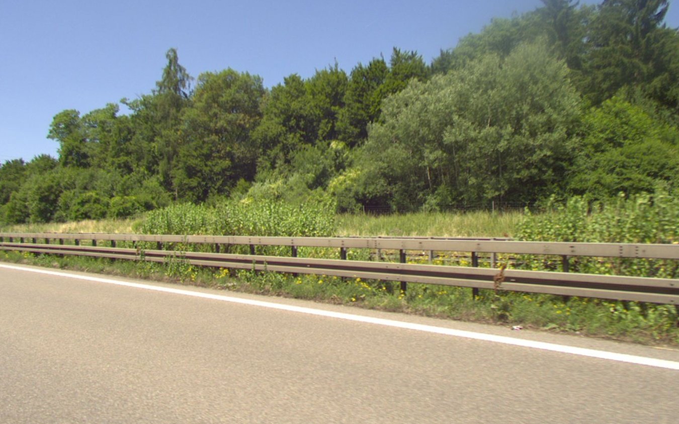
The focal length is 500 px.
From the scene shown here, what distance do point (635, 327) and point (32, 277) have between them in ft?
47.8

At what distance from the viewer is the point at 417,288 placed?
8.61 m

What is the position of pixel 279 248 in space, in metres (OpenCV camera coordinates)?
(-1.40, 0.84, 11.68)

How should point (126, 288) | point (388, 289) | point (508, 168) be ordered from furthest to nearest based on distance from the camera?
point (508, 168), point (126, 288), point (388, 289)

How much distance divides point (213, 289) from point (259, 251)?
4.42 feet

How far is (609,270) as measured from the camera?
7.67m

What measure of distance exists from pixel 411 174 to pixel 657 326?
34516 millimetres

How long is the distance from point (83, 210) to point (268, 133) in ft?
103

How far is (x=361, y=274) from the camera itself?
9.16 metres

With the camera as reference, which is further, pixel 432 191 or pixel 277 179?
pixel 277 179

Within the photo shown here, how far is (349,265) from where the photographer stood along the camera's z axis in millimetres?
9296

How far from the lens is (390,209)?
44777 mm

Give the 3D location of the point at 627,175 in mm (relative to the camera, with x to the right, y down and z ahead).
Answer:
(17624, -2171, 32910)

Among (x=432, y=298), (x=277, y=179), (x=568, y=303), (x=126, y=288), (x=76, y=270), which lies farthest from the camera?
(x=277, y=179)

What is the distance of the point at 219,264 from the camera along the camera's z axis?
11.6m

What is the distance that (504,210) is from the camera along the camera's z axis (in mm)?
37174

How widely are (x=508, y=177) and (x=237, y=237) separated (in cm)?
2734

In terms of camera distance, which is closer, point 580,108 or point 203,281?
point 203,281

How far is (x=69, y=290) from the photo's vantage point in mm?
10965

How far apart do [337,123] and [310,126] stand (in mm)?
4267

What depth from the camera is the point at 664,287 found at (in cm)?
658

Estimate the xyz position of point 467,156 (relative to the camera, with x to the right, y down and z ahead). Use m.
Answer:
(8.95, -3.84, 36.69)

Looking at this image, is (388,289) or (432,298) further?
(388,289)
